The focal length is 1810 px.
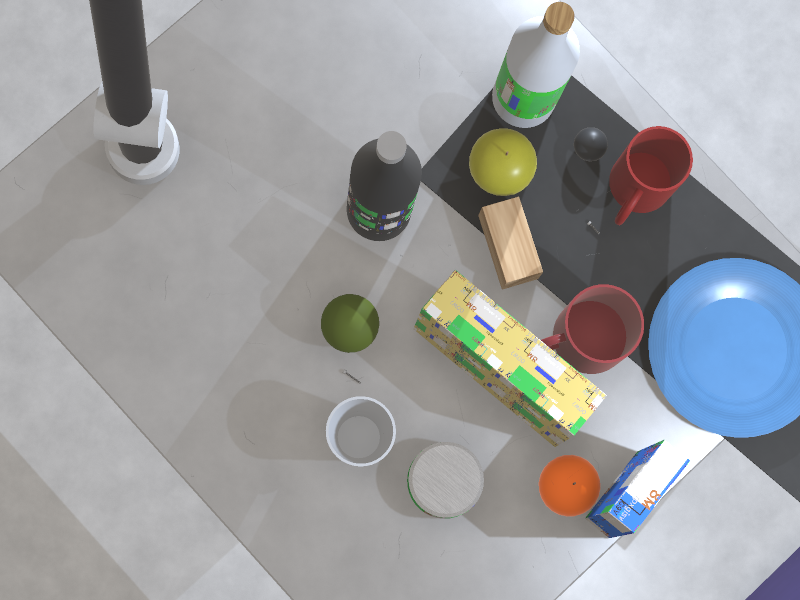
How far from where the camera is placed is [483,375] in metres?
2.015

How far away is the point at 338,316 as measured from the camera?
2.022 meters

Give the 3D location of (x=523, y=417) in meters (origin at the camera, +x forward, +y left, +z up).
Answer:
(2.058, -0.141, -0.134)

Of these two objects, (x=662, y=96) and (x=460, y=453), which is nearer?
(x=460, y=453)

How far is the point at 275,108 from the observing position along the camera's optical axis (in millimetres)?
2123

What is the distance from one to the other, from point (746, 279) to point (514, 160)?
31.0 cm

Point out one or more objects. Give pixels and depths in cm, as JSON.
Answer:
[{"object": "mug", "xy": [653, 167], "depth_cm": 212.9}, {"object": "plate", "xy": [730, 347], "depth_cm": 209.8}]

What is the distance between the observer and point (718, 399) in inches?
82.12

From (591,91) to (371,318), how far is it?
391mm

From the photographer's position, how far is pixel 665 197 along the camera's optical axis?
2.055 metres

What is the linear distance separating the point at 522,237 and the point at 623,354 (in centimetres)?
17.6

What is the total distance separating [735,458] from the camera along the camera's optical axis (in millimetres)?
2976

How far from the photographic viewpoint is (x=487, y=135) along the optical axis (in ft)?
6.790

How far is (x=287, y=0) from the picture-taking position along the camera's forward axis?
214.5 cm

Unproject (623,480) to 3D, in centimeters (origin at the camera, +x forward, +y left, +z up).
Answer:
(199.0, -24.6, -19.9)

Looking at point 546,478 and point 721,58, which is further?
point 721,58

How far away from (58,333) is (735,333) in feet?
2.564

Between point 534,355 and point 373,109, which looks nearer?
point 534,355
